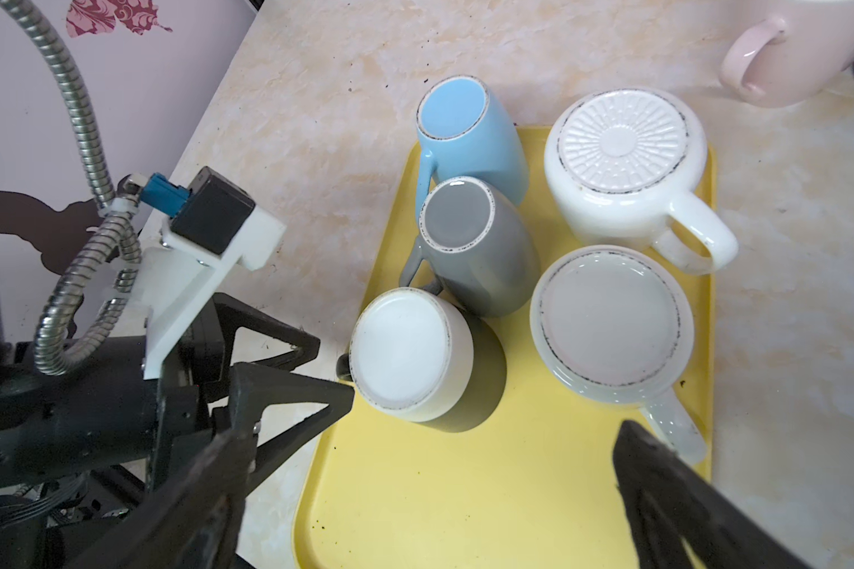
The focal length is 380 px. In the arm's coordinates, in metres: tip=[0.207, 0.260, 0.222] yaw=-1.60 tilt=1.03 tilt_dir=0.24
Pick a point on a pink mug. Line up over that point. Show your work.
Pink mug: at (826, 9)
Spot straight below the gripper: (548, 447)
Offset right in the picture ≈ 0.200 m
Offset up in the picture ≈ 0.202 m
Picture right, in the arm's axes = (cos(yaw), sin(yaw)) = (cos(-1.60), sin(-1.60)) = (-0.029, -1.000)
Picture up, in the arm's axes = (-sin(yaw), cos(yaw)) = (1.000, -0.029)
Move = offset right × picture right + offset up × picture up = 0.200 × (-0.029, -1.000) + 0.202 × (1.000, -0.029) = (0.196, -0.206) m
Goal = tip + move = (0.207, 0.260) + (0.196, -0.206) = (0.403, 0.054) m
Length of the move = √(0.196² + (-0.206)²) = 0.284 m
Lined up to begin with (within 0.02 m)? 0.284 ≥ 0.02, so no
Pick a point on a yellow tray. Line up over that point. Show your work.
Yellow tray: at (461, 521)
Spot straight below the gripper: (548, 447)
Offset right in the picture ≈ -0.067 m
Offset up in the picture ≈ -0.043 m
Picture right, in the arm's axes = (cos(yaw), sin(yaw)) = (cos(-1.60), sin(-1.60)) = (-0.029, -1.000)
Picture up, in the arm's axes = (-sin(yaw), cos(yaw)) = (1.000, -0.029)
Move = offset right × picture right + offset up × picture up = -0.067 × (-0.029, -1.000) + (-0.043) × (1.000, -0.029) = (-0.041, 0.068) m
Goal = tip + move = (0.207, 0.260) + (-0.041, 0.068) = (0.166, 0.328) m
Length of the move = √((-0.041)² + 0.068²) = 0.079 m
Lined up to begin with (within 0.02 m)? 0.079 ≥ 0.02, so no
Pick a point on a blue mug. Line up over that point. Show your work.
Blue mug: at (467, 138)
Spot straight below the gripper: (548, 447)
Offset right in the picture ≈ -0.013 m
Offset up in the picture ≈ 0.183 m
Picture right, in the arm's axes = (cos(yaw), sin(yaw)) = (cos(-1.60), sin(-1.60)) = (-0.029, -1.000)
Picture up, in the arm's axes = (-sin(yaw), cos(yaw)) = (1.000, -0.029)
Move = offset right × picture right + offset up × picture up = -0.013 × (-0.029, -1.000) + 0.183 × (1.000, -0.029) = (0.183, 0.008) m
Goal = tip + move = (0.207, 0.260) + (0.183, 0.008) = (0.390, 0.268) m
Length of the move = √(0.183² + 0.008²) = 0.183 m
Lined up to begin with (within 0.02 m)? 0.183 ≥ 0.02, so no
